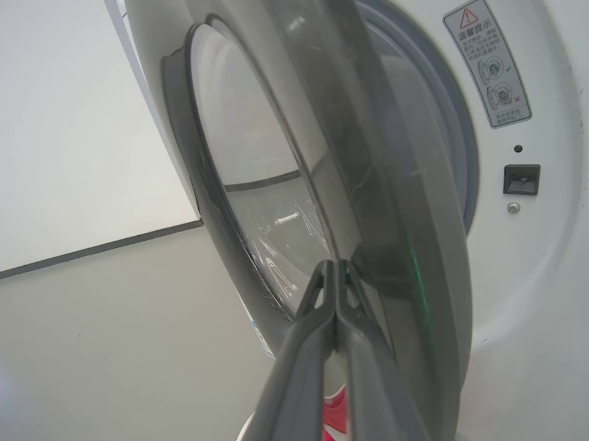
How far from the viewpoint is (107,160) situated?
52.77 inches

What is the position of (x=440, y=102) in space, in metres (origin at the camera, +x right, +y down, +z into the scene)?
(0.102, -0.083, 0.199)

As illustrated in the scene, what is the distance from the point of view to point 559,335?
19.3 cm

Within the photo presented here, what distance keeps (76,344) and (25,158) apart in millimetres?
837

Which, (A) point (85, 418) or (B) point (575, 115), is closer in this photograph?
(B) point (575, 115)

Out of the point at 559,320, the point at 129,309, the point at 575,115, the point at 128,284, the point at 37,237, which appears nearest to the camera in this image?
the point at 575,115

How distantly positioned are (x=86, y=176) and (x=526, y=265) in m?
1.58

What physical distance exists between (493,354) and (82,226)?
1659 mm

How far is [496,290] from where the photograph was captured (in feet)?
0.75

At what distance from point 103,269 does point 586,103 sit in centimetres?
164.1

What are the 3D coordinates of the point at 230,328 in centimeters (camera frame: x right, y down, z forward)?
(-16.7, 29.1, 82.6)

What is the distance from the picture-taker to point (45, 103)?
3.989 feet

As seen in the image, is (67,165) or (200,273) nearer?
(200,273)

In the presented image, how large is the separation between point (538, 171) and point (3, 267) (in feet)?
6.29

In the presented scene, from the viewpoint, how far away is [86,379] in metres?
0.79

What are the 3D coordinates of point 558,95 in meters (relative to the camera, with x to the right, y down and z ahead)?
(0.146, -0.070, 0.148)

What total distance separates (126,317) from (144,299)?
0.09 m

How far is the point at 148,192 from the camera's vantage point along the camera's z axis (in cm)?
140.4

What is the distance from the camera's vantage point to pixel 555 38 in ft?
0.44

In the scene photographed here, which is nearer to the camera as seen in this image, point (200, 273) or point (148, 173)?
point (200, 273)

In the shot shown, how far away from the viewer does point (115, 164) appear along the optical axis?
134.8 cm

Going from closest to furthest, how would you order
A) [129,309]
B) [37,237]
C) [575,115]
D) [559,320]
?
1. [575,115]
2. [559,320]
3. [129,309]
4. [37,237]

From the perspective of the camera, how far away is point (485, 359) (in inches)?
9.78
